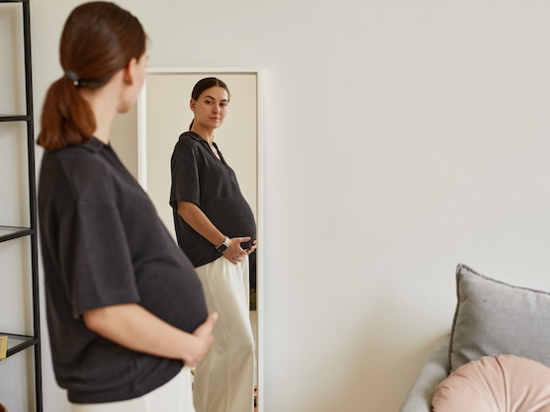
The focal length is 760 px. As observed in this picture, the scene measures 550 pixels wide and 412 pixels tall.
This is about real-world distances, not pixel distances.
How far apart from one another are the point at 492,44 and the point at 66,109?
147cm

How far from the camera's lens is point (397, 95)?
2.43 metres

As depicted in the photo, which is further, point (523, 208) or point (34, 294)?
point (34, 294)

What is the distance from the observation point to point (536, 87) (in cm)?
232

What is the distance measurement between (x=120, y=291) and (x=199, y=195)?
4.14 feet

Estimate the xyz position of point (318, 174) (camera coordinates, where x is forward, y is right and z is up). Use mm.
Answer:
(2536, 143, 106)

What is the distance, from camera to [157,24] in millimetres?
2621

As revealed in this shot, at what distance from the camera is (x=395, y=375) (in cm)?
255

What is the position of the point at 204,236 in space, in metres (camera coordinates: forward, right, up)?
(2.57, -0.24, -0.10)

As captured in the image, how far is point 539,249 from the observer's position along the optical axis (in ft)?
7.73

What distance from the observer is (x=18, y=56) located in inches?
109

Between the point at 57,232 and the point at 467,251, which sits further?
the point at 467,251

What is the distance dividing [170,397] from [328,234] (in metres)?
1.12

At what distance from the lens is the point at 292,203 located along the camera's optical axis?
8.44 feet

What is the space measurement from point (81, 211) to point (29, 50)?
1577mm

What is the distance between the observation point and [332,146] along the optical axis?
8.23ft

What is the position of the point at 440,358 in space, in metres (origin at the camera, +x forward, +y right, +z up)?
(2.30, 0.50, -0.46)

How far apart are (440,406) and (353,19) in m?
1.23

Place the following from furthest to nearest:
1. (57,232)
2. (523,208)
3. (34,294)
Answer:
(34,294) > (523,208) > (57,232)

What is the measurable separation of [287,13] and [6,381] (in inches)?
69.6

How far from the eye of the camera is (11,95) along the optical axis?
110 inches

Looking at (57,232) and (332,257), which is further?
(332,257)

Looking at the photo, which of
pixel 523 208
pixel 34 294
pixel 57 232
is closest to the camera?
pixel 57 232
